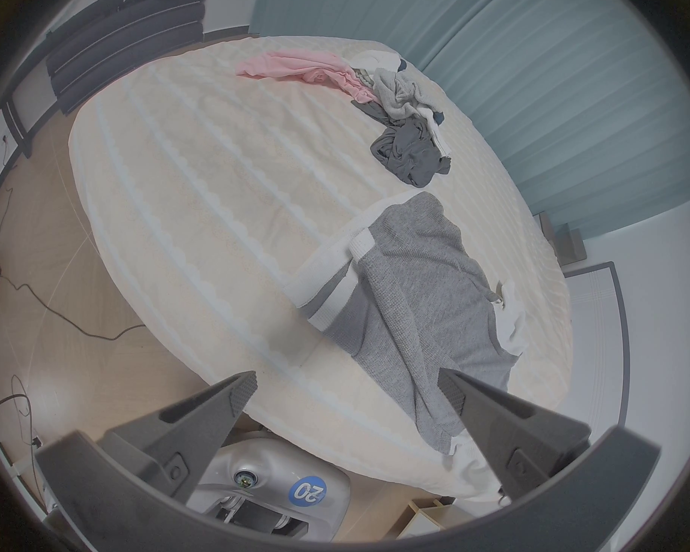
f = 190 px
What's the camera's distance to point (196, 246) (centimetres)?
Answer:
Roughly 19.8 cm from the viewpoint.
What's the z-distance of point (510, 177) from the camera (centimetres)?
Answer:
84.8 cm.
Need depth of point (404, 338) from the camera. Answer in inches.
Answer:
It's about 9.9 in away.
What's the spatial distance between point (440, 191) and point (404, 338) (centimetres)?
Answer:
Best guess: 37.6 cm.
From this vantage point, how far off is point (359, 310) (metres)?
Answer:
Approximately 0.260 m.
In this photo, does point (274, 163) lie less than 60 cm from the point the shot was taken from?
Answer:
Yes
